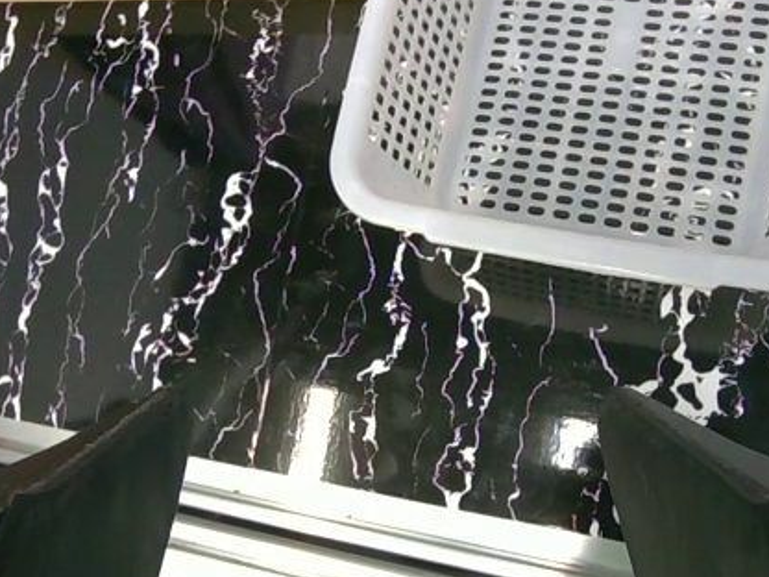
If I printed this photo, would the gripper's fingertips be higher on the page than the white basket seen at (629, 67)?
No.

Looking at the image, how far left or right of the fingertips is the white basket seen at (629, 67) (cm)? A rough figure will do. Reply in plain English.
Seen from the wrist camera, the white basket seen at (629, 67) is offset from the fingertips by 15cm right.

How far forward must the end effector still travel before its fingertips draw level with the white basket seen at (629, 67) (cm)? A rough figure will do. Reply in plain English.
The fingertips would draw level with the white basket seen at (629, 67) after a forward move of 33cm.

